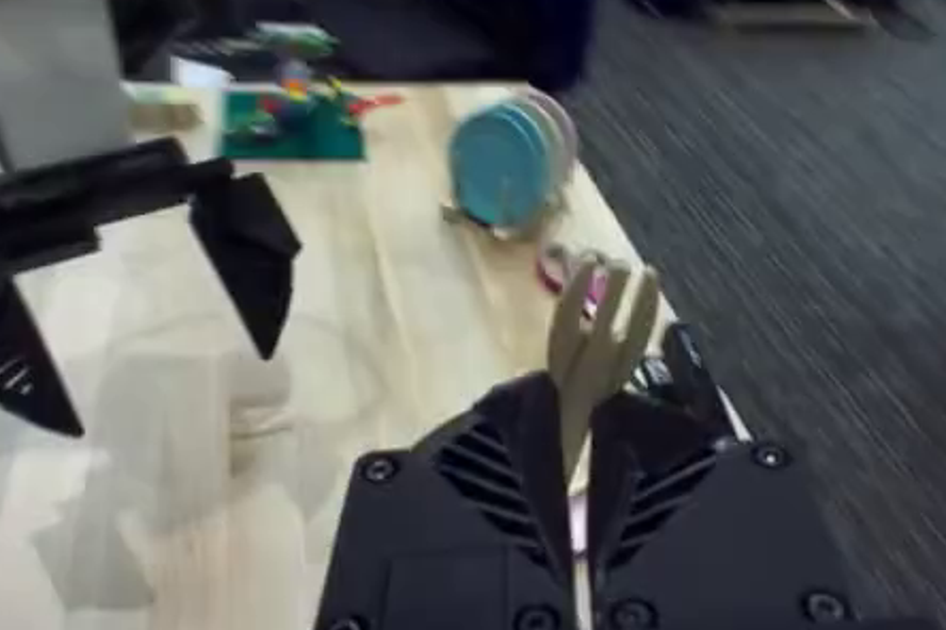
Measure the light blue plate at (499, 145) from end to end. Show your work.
True size ≈ 12.1 cm
Endpoints: (499, 105), (499, 226)
Size in pixels = 226 − 105 = 121 px
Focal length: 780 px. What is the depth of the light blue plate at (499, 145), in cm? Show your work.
Distance from the camera = focal length × true size / size in pixels = 780 × 12.1 / 121 = 78.0 cm
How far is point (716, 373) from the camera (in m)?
1.902
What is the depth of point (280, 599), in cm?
48.4
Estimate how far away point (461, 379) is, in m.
0.647
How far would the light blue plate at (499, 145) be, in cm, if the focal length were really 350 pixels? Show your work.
Distance from the camera = focal length × true size / size in pixels = 350 × 12.1 / 121 = 35.0 cm
